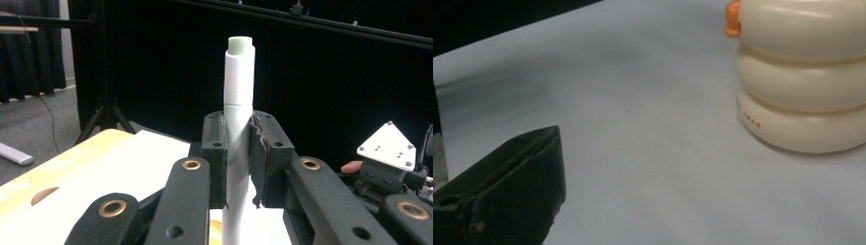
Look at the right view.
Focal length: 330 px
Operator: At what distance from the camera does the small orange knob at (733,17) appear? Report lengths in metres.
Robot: 0.183 m
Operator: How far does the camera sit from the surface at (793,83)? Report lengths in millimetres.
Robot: 174 mm
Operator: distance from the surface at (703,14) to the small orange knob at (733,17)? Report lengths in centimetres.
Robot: 28.2 cm
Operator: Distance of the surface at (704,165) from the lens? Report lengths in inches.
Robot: 8.6 in
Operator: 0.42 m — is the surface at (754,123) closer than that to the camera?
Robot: yep
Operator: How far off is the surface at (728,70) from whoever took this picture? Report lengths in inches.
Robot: 12.3 in
